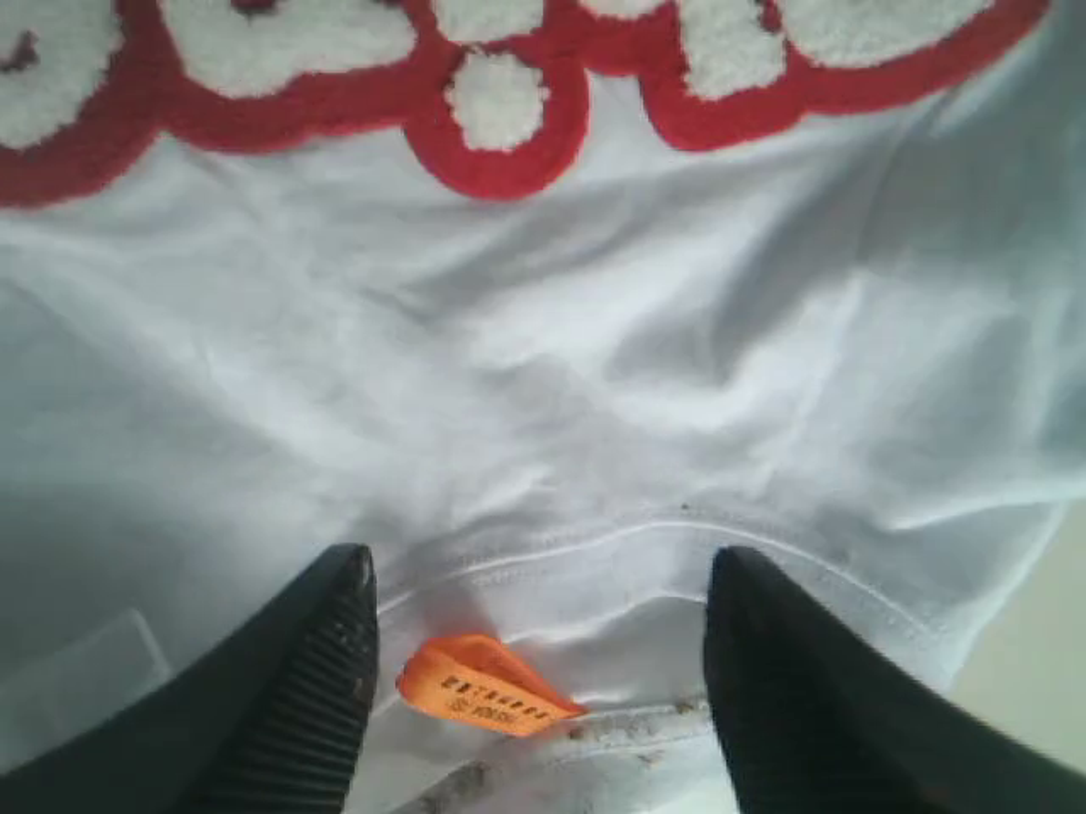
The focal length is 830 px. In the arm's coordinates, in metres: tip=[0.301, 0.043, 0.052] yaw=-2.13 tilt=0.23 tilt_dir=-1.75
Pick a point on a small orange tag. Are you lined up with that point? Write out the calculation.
Small orange tag: pixel (486, 687)
Spot straight below the gripper: (469, 443)
Gap right in the picture ≈ 0.001 m
Gap up in the picture ≈ -0.044 m
Picture right, in the arm's axes = (cos(yaw), sin(yaw)) = (cos(-2.13), sin(-2.13)) = (-0.531, -0.848)
Picture up, in the arm's axes = (-sin(yaw), cos(yaw)) = (0.848, -0.531)
Move = gap right * picture right + gap up * picture up = 0.001 * (-0.531, -0.848) + (-0.044) * (0.848, -0.531) = (-0.038, 0.023) m
Target = tip + move = (0.301, 0.043) + (-0.038, 0.023) = (0.263, 0.066) m
Distance to move = sqrt((-0.038)^2 + 0.023^2) = 0.044 m
Lined up (within 0.02 m)? 0.044 >= 0.02, so no
